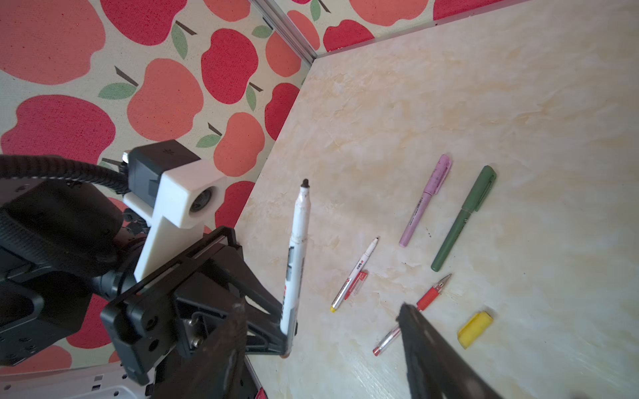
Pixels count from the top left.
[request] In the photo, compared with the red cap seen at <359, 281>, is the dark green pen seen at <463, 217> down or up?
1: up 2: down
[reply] 1
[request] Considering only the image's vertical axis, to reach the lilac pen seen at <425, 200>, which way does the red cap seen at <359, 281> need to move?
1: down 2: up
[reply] 2
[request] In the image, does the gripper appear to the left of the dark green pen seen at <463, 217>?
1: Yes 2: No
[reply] 1
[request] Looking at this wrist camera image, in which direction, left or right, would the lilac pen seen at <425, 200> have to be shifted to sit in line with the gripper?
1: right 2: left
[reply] 2
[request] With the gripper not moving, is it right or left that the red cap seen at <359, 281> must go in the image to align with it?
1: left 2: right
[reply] 1
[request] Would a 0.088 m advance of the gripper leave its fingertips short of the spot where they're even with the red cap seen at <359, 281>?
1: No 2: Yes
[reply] 2
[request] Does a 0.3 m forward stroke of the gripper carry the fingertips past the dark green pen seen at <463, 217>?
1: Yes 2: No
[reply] 1
